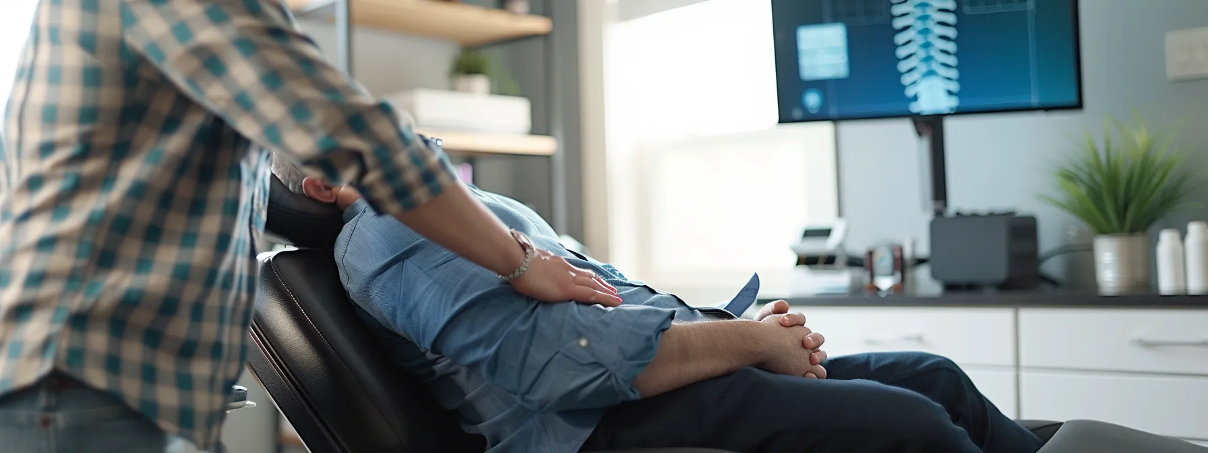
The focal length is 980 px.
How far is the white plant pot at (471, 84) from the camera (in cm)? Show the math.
Endpoints: (452, 84), (490, 84)
Real span: about 12.1 cm
Span in pixels = 490 - 452 = 38 px
Depth = focal length * real span / span in pixels = 980 * 12.1 / 38 = 312.1 cm
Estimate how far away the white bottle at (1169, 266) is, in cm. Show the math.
Endpoints: (1169, 228), (1172, 295)
Real span: about 15.2 cm
Span in pixels = sqrt((1172 - 1169)^2 + (295 - 228)^2) = 67 px
Depth = focal length * real span / span in pixels = 980 * 15.2 / 67 = 222.3 cm
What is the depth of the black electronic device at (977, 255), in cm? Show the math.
Endpoints: (929, 250), (1037, 250)
Real span: about 26.7 cm
Span in pixels = 1037 - 929 = 108 px
Depth = focal length * real span / span in pixels = 980 * 26.7 / 108 = 242.3 cm
